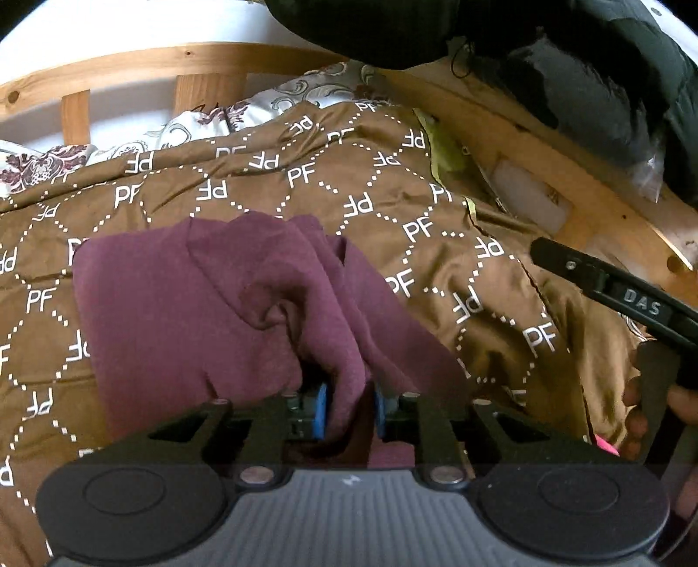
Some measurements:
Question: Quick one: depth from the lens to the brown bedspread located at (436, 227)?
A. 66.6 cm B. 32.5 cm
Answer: B

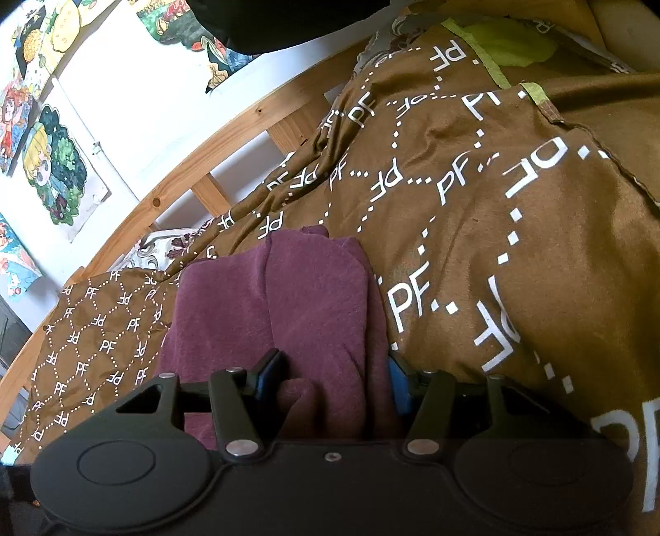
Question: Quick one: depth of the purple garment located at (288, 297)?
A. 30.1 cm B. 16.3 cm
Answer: B

